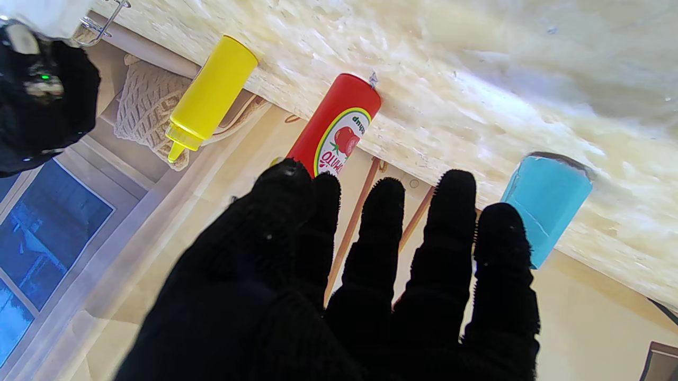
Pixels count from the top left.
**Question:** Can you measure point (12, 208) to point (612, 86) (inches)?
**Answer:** Looks like 34.3 in.

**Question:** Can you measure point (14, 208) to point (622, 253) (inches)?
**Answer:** Looks like 37.2 in.

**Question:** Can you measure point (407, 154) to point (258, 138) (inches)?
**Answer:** Looks like 11.1 in.

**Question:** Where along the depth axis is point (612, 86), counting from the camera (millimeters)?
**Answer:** Point (612, 86) sits about 115 mm away.

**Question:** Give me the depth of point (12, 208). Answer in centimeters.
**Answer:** Approximately 55.7 cm.

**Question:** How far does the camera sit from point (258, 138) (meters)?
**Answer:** Approximately 0.517 m.

